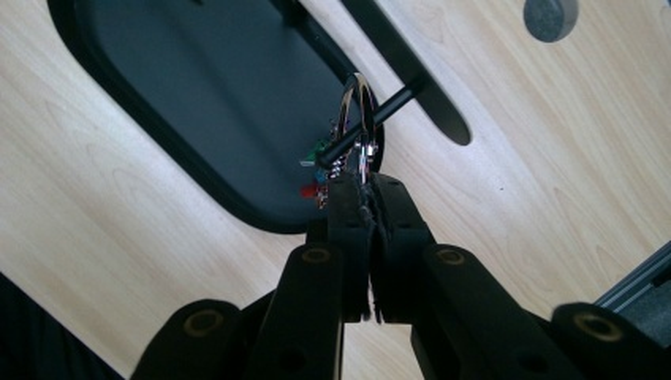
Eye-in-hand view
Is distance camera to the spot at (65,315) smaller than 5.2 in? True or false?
false
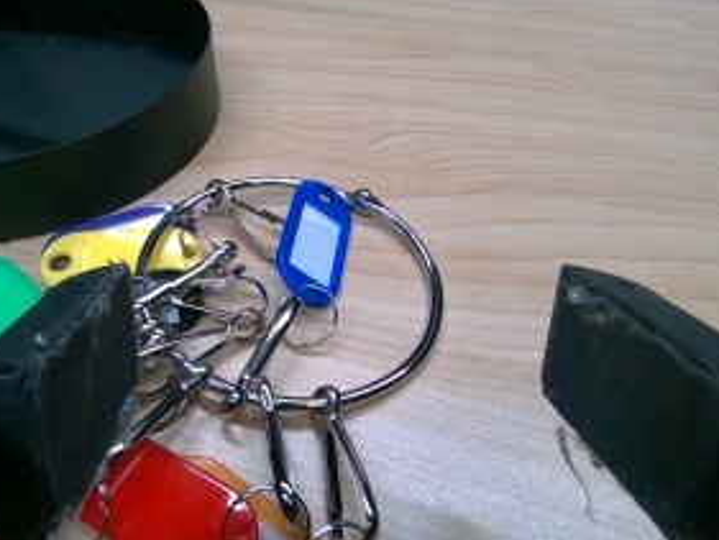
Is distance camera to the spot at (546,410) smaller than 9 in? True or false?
true
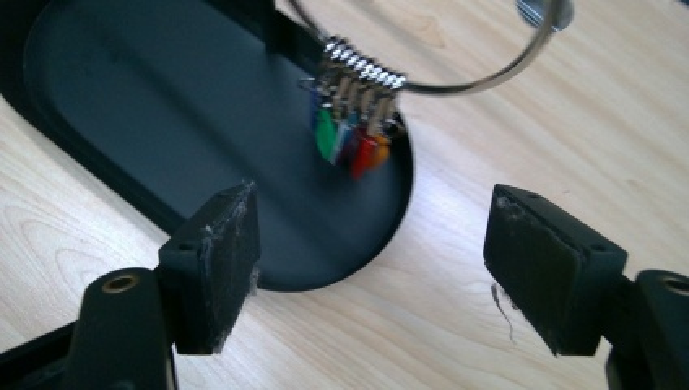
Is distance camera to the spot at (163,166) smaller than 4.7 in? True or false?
false
